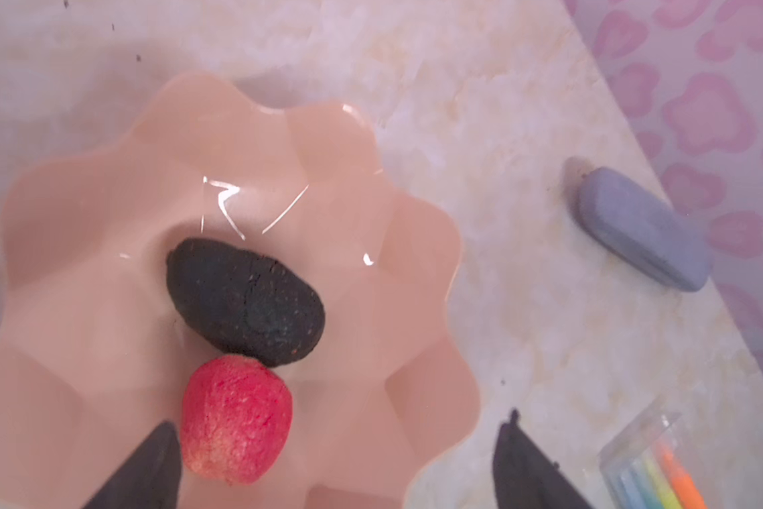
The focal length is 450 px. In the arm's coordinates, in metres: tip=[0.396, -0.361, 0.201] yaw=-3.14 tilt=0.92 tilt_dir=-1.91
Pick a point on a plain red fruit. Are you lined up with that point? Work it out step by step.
Plain red fruit: pixel (236, 406)
Going straight down, the gripper lands at: (215, 415)
Offset right in the picture ≈ 0.010 m
Offset up in the picture ≈ 0.004 m
Picture right, in the arm's axes = (cos(yaw), sin(yaw)) = (cos(-3.14), sin(-3.14)) = (-1.000, -0.002)
Picture up, in the arm's axes = (-sin(yaw), cos(yaw)) = (0.002, -1.000)
Move = offset right × picture right + offset up × picture up = 0.010 × (-1.000, -0.002) + 0.004 × (0.002, -1.000) = (-0.010, -0.004) m
Goal = tip + move = (0.396, -0.361) + (-0.010, -0.004) = (0.386, -0.365) m
Length of the move = √((-0.010)² + (-0.004)²) = 0.011 m
Lined up (within 0.02 m)? 0.011 < 0.02, so yes
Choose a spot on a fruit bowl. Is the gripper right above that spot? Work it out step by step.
Fruit bowl: pixel (267, 180)
Going straight down, the gripper lands at: (215, 415)
Offset right in the picture ≈ 0.026 m
Offset up in the picture ≈ 0.125 m
Picture right, in the arm's axes = (cos(yaw), sin(yaw)) = (cos(-3.14), sin(-3.14)) = (-1.000, -0.002)
Picture up, in the arm's axes = (-sin(yaw), cos(yaw)) = (0.002, -1.000)
Move = offset right × picture right + offset up × picture up = 0.026 × (-1.000, -0.002) + 0.125 × (0.002, -1.000) = (-0.026, -0.125) m
Goal = tip + move = (0.396, -0.361) + (-0.026, -0.125) = (0.370, -0.486) m
Length of the move = √((-0.026)² + (-0.125)²) = 0.128 m
Lined up (within 0.02 m)? 0.128 ≥ 0.02, so no
